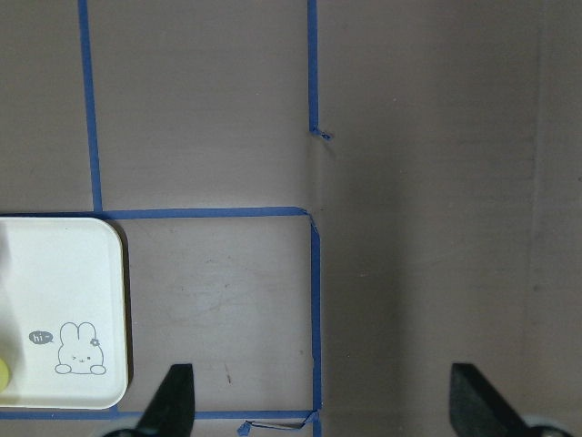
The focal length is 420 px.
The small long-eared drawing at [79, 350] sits 42.6cm from the gripper's fingertips.
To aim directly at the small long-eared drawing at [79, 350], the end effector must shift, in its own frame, down.
